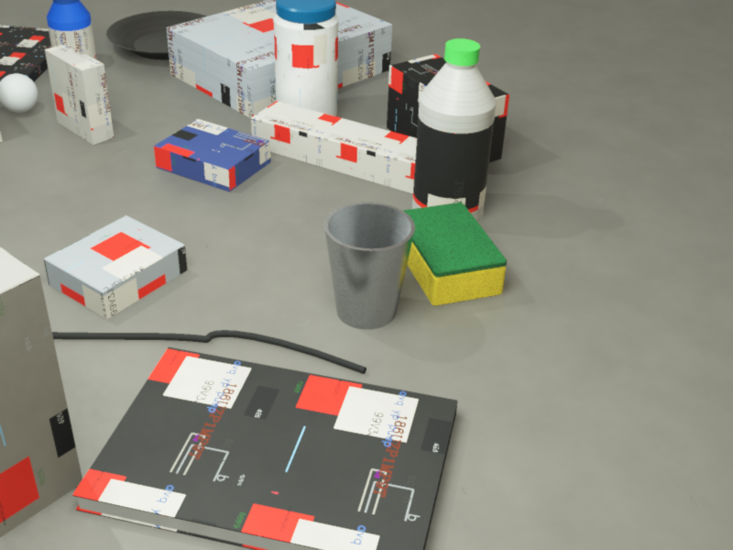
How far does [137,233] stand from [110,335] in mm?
115

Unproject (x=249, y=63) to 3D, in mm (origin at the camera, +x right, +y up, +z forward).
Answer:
(-130, 235, 1043)

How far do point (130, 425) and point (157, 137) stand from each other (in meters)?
0.462

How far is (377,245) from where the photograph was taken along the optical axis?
776 millimetres

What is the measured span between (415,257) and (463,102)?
0.468ft

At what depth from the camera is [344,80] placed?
3.743 ft

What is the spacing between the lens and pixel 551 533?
1.962ft

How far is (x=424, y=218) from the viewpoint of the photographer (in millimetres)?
835

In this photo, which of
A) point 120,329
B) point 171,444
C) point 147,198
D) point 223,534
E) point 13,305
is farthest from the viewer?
point 147,198

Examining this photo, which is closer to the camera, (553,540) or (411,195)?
(553,540)

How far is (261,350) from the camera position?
736mm

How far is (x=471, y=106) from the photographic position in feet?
2.701

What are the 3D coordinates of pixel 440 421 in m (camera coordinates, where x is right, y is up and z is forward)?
(0.052, -0.102, 0.657)

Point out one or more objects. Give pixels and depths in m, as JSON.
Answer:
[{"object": "box", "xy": [246, 55], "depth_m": 1.062}, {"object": "sponge", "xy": [454, 255], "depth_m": 0.789}]

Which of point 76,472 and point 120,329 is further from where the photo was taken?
point 120,329

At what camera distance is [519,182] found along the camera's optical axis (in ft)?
3.170

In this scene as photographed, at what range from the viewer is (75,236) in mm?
859

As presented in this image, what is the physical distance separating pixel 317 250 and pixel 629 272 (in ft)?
0.923
